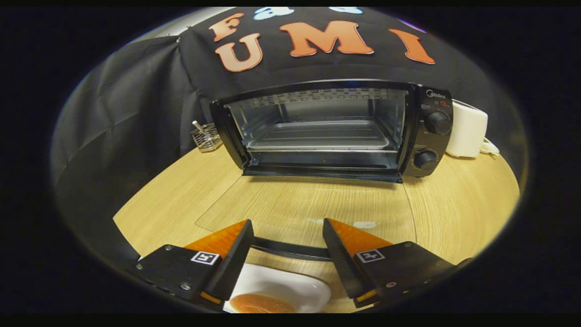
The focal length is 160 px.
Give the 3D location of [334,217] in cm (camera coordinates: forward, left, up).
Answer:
(21.8, -6.3, -8.9)

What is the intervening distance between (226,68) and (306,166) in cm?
81.0

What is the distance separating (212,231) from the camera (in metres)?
0.234

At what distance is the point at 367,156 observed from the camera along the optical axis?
243 millimetres

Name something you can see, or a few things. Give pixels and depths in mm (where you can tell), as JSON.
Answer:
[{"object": "plate", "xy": [288, 290]}, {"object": "toaster oven", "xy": [332, 128]}, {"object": "door handle", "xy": [290, 250], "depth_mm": 154}, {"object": "wooden counter", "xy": [458, 205]}]

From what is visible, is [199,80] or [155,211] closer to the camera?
[155,211]

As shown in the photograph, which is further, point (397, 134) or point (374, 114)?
point (374, 114)

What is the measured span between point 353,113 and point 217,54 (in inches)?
31.85

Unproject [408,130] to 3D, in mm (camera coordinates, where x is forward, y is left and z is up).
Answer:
(172, -156, 50)

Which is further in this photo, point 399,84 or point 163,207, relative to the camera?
point 163,207

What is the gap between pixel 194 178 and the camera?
42.2cm

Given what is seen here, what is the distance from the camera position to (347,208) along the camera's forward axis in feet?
0.743

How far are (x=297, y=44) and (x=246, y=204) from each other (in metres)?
0.728

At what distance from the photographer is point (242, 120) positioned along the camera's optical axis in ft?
0.983

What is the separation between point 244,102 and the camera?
243 millimetres

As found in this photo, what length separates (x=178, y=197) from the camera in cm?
35.1

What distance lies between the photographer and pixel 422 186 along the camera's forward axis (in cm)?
21.5

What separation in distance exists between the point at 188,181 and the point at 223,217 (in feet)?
0.801
